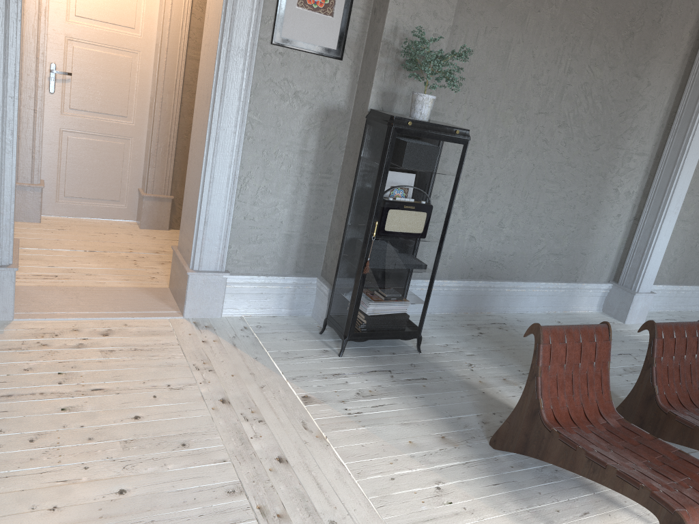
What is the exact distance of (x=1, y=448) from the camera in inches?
91.9

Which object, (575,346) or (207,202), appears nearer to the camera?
(575,346)

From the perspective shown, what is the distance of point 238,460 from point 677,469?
1.85 metres

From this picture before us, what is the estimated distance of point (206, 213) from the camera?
3.61 metres

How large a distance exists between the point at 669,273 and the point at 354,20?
4240mm

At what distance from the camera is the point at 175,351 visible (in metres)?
3.34

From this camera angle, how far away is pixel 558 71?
451 centimetres

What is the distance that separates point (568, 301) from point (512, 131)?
1.80 metres

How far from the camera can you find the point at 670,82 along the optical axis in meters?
5.11

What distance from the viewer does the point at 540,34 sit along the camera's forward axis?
4311mm

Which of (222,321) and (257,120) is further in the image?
(222,321)

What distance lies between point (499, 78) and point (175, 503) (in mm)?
3403

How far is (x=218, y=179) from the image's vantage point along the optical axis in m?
3.57

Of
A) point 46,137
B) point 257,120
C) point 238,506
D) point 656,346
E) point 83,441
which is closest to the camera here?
point 238,506

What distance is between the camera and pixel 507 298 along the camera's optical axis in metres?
5.09

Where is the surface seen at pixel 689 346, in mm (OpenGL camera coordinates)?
(1759, -473, -3392)

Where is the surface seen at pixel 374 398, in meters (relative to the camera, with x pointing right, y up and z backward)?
(-0.01, -0.75, -3.29)

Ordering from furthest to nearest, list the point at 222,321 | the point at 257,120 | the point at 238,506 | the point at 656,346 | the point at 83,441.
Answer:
the point at 222,321 > the point at 257,120 > the point at 656,346 > the point at 83,441 > the point at 238,506

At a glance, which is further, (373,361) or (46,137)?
(46,137)

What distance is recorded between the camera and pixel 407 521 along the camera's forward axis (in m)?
2.42

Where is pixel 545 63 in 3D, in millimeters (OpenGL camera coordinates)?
(1245, 1456, -4423)

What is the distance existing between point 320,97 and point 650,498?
9.01 ft

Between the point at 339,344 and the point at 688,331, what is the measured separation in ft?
6.70
